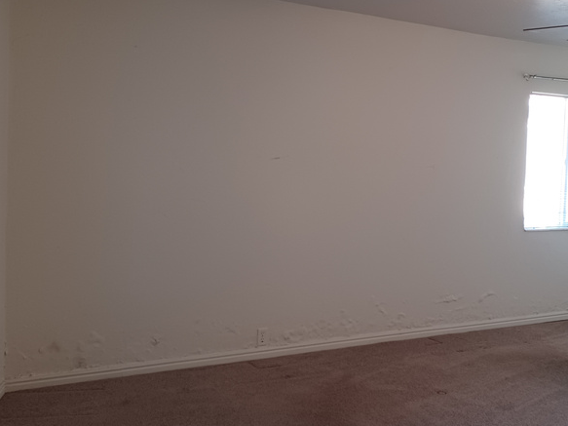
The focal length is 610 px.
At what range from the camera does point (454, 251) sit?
16.2ft

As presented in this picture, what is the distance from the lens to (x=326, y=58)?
4308 mm

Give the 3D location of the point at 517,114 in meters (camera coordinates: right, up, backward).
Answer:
(2.02, 0.85, -5.06)

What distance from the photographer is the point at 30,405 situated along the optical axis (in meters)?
3.54

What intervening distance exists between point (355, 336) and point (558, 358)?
151 cm

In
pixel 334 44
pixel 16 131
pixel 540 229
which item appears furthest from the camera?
pixel 540 229

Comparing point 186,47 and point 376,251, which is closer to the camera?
point 186,47

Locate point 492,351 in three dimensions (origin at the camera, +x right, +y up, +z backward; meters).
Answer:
(1.57, -1.04, -4.52)

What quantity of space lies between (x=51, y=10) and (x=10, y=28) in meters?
0.24

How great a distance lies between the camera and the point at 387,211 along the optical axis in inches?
183

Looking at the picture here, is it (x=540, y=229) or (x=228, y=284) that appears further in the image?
(x=540, y=229)

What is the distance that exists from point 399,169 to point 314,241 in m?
0.90

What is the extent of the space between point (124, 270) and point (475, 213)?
2.81 metres

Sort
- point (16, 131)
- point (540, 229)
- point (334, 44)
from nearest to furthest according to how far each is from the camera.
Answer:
point (16, 131), point (334, 44), point (540, 229)

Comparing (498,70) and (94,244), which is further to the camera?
(498,70)

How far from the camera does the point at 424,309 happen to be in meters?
4.86

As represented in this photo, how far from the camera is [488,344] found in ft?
15.4

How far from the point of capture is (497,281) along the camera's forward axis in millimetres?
5132

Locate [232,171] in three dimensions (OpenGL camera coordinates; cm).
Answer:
(-33, 28, -411)

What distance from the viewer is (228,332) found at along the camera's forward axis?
421 centimetres

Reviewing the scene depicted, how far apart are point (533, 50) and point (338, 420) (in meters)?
3.59

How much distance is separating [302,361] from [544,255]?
2.51m

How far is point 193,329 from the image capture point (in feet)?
13.5
